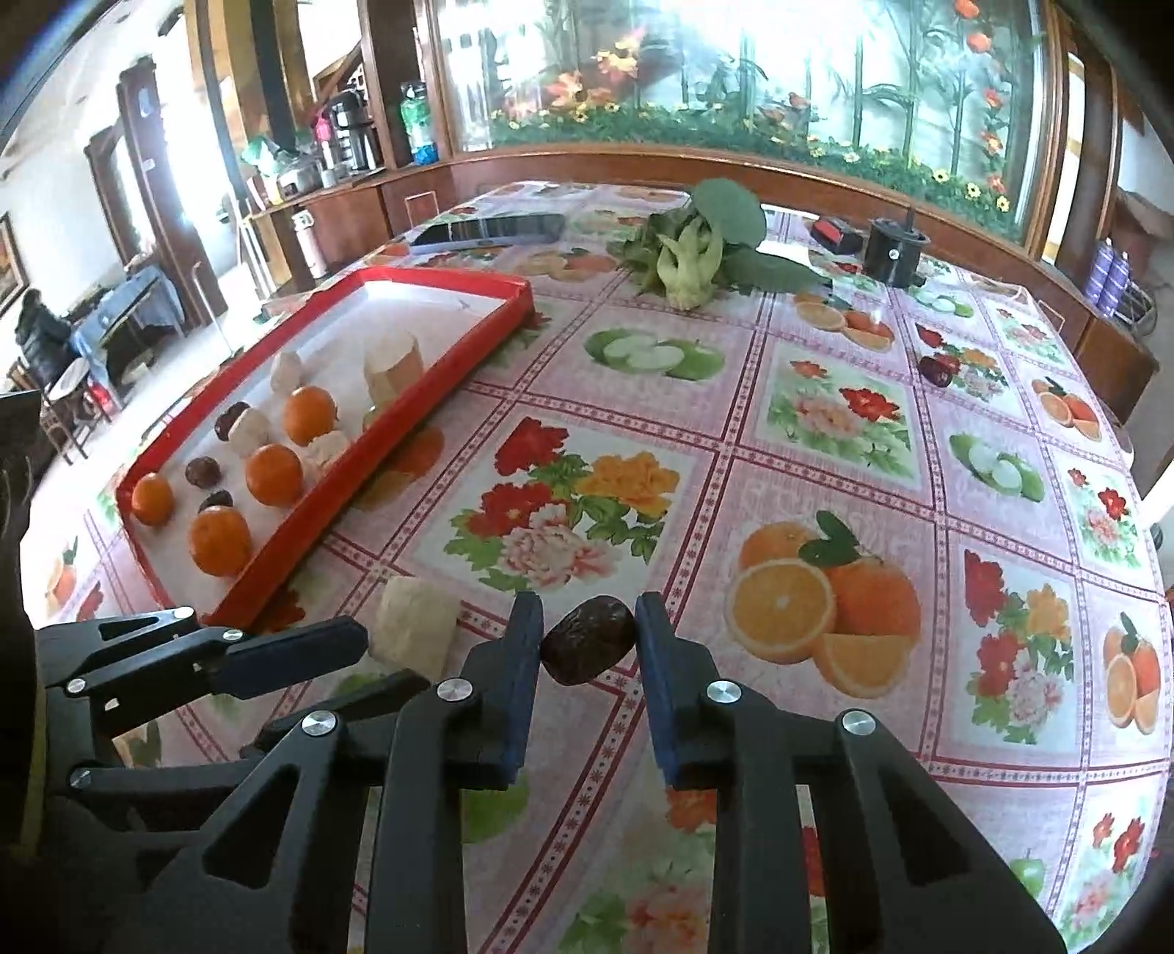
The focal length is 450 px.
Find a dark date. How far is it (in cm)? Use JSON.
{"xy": [587, 649], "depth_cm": 10.7}
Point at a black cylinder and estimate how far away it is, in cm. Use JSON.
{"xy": [894, 253], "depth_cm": 31.5}
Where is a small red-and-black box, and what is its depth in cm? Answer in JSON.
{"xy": [837, 235], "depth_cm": 37.0}
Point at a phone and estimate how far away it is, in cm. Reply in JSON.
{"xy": [487, 231], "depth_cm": 41.8}
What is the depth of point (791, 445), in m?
0.211
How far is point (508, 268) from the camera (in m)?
0.370
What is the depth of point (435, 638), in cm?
14.3
